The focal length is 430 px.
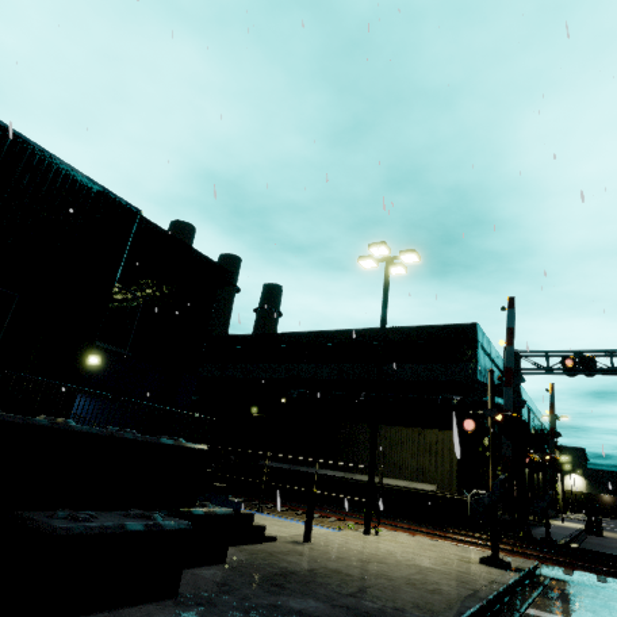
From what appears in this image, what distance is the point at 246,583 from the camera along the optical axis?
22.2ft

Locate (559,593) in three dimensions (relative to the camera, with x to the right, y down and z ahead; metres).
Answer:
(6.11, 6.89, 10.70)

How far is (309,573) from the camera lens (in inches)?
315

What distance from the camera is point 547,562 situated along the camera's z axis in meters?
13.2

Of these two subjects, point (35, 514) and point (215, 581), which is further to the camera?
point (215, 581)

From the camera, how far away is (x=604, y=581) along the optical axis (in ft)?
39.7

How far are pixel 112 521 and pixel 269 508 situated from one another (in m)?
14.4

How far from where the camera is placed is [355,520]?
1681cm

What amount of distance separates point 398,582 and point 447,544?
292 inches

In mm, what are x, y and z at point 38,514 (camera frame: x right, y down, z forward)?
(-3035, 2326, 5112)

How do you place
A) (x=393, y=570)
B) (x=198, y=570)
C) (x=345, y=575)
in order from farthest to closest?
1. (x=393, y=570)
2. (x=345, y=575)
3. (x=198, y=570)

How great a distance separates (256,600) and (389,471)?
52.8 feet

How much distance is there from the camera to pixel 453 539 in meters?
14.8

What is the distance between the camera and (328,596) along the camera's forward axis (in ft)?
22.1

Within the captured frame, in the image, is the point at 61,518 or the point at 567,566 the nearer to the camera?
the point at 61,518

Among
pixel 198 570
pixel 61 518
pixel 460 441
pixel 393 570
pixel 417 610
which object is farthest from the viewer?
pixel 460 441

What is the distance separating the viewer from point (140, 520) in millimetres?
5684

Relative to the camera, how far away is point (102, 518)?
5411 mm

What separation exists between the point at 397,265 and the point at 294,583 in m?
12.7

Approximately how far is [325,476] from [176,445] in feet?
55.2

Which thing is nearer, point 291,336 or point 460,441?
point 460,441

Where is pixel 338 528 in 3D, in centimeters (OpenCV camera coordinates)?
(111, 765, 1551)

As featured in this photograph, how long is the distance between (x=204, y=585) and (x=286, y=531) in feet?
24.2
